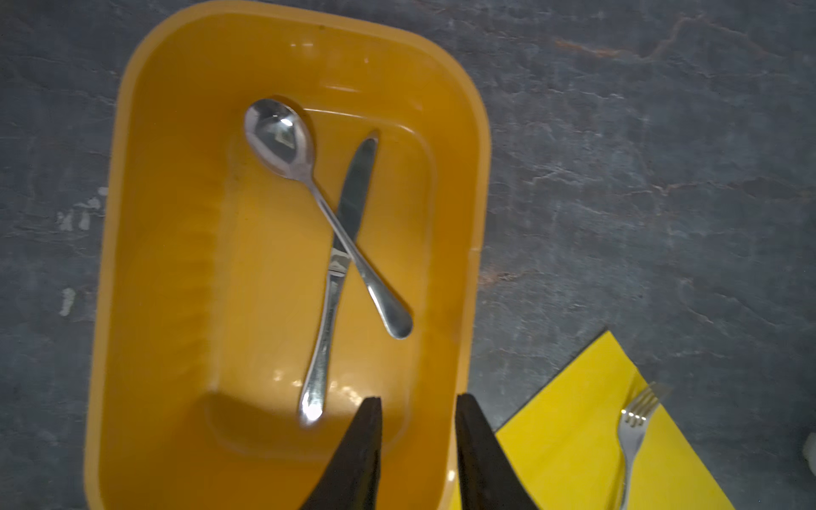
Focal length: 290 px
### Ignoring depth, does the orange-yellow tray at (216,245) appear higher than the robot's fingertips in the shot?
yes

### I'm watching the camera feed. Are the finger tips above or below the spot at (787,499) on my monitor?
above

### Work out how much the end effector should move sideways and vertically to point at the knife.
3.6 cm left and 3.7 cm up

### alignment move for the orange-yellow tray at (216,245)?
12.4 cm left and 0.8 cm up

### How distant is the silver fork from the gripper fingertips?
22.2 cm

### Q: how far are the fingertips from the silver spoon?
16.1 cm

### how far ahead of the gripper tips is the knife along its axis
12.8 cm

